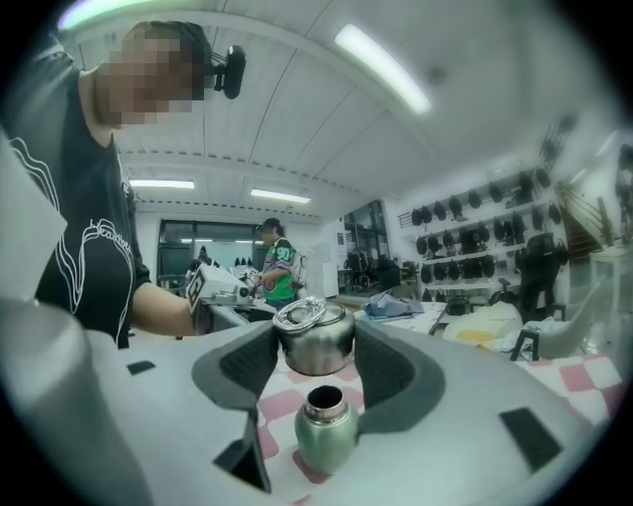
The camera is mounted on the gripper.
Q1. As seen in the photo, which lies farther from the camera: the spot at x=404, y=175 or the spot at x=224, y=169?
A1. The spot at x=404, y=175.

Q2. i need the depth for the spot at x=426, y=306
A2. ~1.05 meters.

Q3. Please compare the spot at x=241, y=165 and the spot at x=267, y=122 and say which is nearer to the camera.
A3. The spot at x=267, y=122.

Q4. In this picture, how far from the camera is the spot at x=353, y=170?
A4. ~2.62 meters.

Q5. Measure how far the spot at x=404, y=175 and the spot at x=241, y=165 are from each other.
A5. ~2.98 meters.

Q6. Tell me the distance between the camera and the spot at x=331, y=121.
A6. ~1.53 meters.

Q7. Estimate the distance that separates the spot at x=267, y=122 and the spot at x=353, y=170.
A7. ~1.74 meters.

